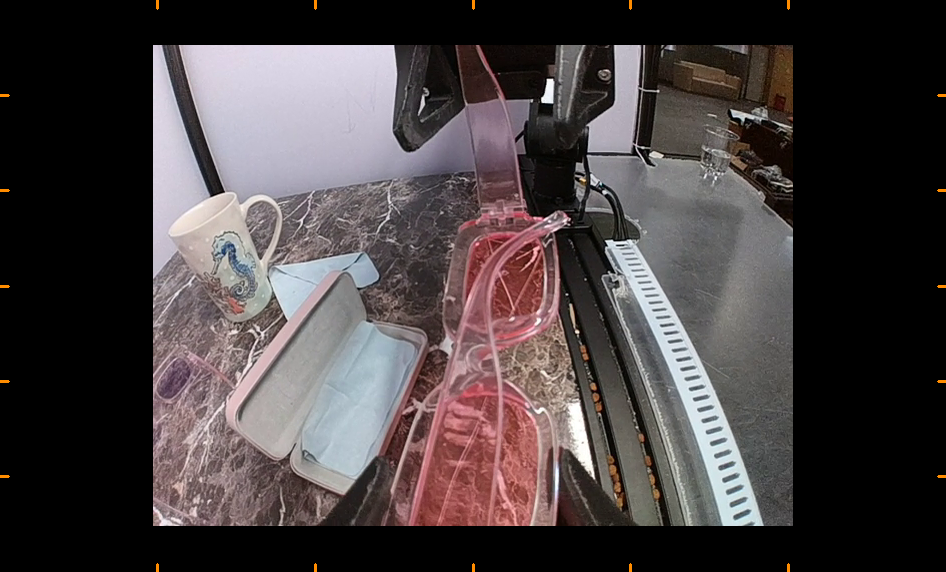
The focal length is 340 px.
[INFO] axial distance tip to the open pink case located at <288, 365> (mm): 121
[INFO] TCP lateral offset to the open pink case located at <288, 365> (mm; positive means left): 134
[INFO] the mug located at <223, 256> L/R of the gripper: left
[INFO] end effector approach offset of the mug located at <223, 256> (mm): 231
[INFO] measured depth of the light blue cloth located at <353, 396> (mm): 270
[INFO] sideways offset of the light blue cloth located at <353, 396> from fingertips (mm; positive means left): 97
